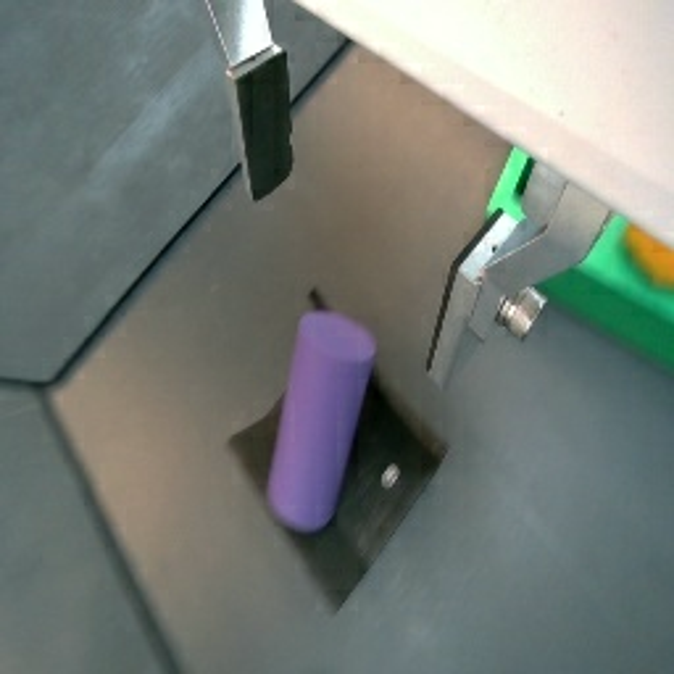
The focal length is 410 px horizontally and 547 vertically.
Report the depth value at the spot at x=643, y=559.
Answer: About 27.6 cm.
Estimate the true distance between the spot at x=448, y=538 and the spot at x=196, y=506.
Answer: Just about 20.2 cm.
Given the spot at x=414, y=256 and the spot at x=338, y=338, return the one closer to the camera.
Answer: I'd say the spot at x=338, y=338.
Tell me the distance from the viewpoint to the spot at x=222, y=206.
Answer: Roughly 41.0 cm from the viewpoint.
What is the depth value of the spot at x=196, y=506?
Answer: The spot at x=196, y=506 sits about 33.9 cm away.
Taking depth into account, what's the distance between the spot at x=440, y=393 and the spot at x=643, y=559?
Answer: They're about 15.6 cm apart.
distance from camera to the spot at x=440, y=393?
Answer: I'd say 32.7 cm.
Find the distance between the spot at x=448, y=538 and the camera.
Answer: 30.0 cm.
